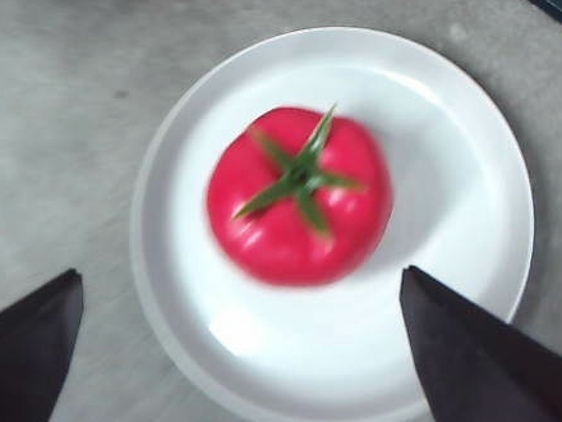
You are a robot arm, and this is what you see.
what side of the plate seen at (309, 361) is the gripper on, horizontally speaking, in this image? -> left
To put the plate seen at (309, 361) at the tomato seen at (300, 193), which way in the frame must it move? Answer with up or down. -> up
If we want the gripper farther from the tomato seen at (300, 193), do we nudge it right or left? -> left
